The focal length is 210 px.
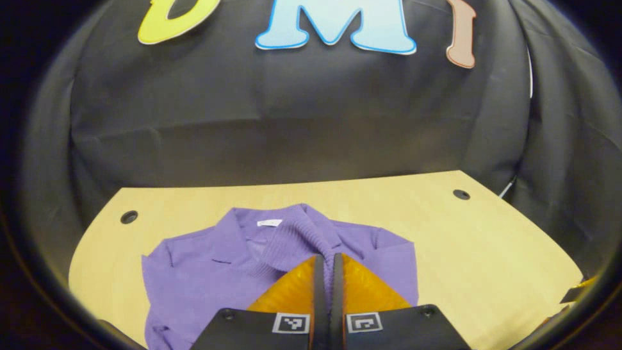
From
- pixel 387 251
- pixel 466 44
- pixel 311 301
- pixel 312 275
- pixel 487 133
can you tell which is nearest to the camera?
pixel 311 301

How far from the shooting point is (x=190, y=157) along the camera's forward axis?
528 mm

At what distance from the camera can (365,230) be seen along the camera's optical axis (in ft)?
1.270

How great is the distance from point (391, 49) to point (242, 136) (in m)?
0.469

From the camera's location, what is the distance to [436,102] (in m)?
0.484

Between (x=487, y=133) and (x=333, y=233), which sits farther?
(x=487, y=133)

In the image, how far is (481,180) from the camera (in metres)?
0.599

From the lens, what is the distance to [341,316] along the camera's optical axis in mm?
68

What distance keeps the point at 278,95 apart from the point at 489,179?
2.724 feet

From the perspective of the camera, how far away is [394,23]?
0.360 m

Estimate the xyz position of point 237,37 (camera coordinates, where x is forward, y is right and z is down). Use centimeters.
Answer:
(38.3, -19.5, -39.0)

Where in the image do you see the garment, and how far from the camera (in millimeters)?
(200, 274), 282 millimeters

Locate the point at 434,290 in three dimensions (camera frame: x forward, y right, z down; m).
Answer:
(0.238, 0.195, 0.218)

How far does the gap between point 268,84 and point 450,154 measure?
2.049ft

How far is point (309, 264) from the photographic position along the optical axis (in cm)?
12.7

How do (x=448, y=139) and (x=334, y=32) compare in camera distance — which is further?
(x=448, y=139)

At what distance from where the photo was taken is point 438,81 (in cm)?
44.9

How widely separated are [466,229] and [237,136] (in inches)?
24.68
